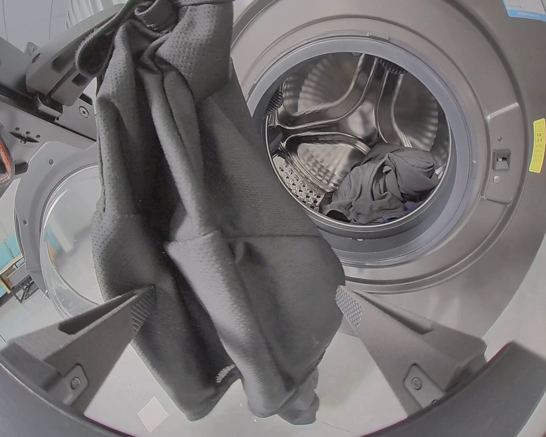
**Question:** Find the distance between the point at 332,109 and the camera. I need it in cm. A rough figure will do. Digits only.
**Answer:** 44

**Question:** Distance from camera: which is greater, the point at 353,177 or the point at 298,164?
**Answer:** point at 298,164

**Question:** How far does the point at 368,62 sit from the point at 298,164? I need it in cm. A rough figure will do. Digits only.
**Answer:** 35

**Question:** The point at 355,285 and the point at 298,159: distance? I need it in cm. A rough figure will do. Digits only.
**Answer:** 40

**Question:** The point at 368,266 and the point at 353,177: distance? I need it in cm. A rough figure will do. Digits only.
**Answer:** 19

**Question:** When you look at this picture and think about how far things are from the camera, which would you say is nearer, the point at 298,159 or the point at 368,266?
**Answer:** point at 368,266

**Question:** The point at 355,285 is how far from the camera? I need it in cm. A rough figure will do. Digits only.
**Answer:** 35

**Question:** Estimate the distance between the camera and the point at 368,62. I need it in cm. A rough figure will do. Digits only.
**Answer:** 34

